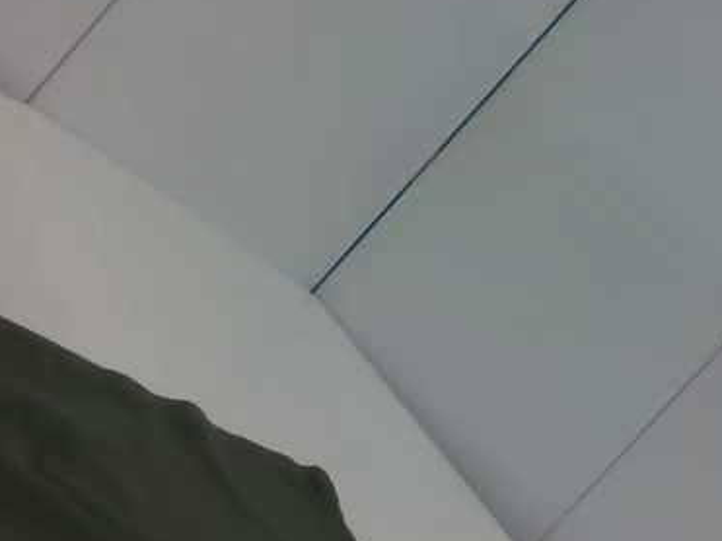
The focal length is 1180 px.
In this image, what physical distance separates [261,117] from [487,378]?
13.01 inches

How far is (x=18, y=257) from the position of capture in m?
0.674

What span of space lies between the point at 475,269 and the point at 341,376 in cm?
22.0

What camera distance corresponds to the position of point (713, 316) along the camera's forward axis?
1035 mm

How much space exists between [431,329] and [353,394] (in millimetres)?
192

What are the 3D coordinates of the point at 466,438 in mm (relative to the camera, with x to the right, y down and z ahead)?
(100, 161, 1127)

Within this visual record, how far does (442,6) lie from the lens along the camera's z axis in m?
1.165

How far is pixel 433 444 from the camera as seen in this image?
3.607 ft

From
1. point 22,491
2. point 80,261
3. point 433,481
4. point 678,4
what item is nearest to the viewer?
point 22,491

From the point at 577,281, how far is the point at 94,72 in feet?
1.567

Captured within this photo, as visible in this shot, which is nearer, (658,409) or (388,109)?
(658,409)

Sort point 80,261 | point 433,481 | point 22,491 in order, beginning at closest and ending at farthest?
point 22,491
point 80,261
point 433,481

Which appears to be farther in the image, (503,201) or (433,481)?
(503,201)

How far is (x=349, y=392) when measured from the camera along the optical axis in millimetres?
1010

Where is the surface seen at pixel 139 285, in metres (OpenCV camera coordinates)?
(-0.149, 0.010, 0.807)

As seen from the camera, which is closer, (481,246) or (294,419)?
(294,419)

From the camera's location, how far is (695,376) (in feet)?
3.360

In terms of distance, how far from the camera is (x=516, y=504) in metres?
1.071

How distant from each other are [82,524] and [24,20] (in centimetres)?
61.5

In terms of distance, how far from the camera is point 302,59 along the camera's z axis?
1.120 metres

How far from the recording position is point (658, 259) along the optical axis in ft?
3.559

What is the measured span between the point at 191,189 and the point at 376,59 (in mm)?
221

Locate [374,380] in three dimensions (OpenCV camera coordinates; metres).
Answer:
(0.013, 0.106, 1.145)
